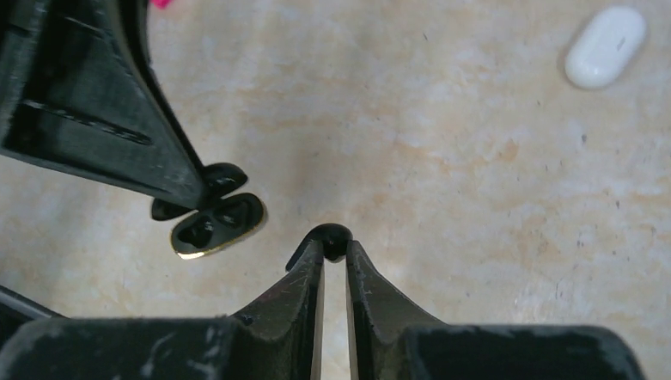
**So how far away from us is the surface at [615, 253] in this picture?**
27.0 cm.

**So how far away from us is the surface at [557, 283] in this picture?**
27.7 cm.

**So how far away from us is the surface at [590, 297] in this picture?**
27.0 cm.

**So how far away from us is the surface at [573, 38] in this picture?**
30.1 cm.

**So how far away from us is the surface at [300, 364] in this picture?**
6.2 cm.

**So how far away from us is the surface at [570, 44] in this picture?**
30.1 cm.

